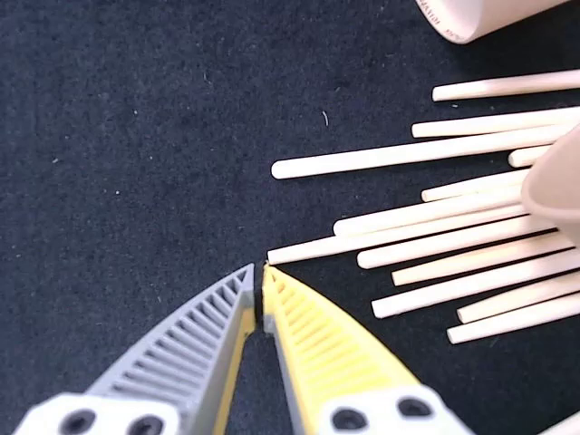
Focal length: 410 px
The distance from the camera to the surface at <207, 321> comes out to 10.1 centimetres.
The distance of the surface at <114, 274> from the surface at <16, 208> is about 4.1 centimetres.
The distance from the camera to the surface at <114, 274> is 13.5 centimetres.
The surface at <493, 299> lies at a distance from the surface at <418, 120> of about 6.1 centimetres.
